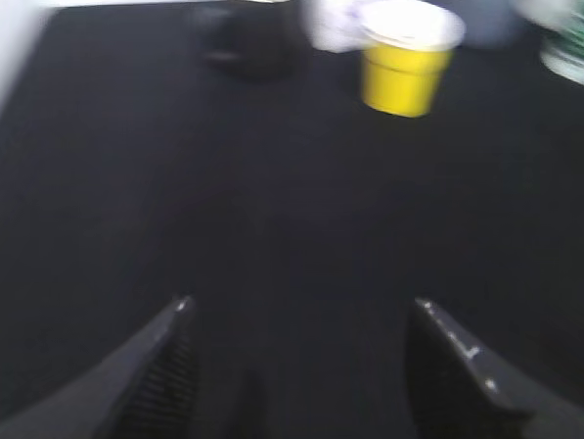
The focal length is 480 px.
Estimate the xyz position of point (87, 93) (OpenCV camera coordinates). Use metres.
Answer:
(-0.203, -0.125, 0.476)

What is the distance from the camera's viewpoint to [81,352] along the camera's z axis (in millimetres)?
304

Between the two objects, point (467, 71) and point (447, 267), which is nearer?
point (447, 267)

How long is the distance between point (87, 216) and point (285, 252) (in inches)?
6.19

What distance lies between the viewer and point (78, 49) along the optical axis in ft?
1.731

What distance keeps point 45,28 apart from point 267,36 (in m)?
0.280

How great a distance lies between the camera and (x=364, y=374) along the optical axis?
29.6 cm

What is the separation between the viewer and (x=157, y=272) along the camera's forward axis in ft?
1.121

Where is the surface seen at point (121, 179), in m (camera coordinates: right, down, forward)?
(-0.142, -0.033, 0.400)

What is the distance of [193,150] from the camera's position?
0.424 meters

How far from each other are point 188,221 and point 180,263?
0.127 ft

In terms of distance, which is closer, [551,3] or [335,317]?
[335,317]

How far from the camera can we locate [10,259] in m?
0.348

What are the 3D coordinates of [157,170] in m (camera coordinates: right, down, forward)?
(-0.115, -0.041, 0.407)

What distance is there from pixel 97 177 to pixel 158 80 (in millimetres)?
143

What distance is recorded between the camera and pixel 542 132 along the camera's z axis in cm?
44.3

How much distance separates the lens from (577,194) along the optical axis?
1.288ft

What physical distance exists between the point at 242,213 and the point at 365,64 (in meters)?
0.242

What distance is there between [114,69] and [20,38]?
0.441ft

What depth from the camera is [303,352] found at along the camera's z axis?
305 millimetres

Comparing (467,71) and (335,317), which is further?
(467,71)
